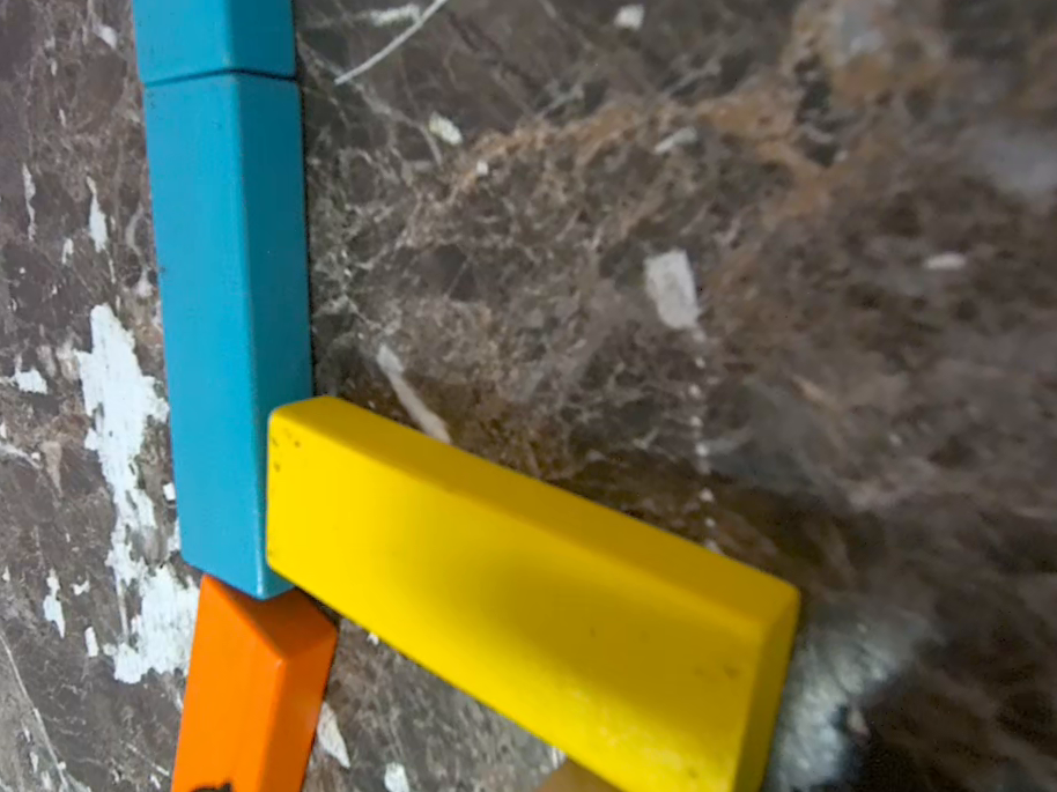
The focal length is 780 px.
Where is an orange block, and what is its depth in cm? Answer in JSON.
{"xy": [258, 673], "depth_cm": 15.4}
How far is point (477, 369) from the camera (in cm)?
12.7
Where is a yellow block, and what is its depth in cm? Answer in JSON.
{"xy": [605, 630], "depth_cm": 10.1}
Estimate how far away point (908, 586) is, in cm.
9.2
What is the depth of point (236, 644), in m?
0.157
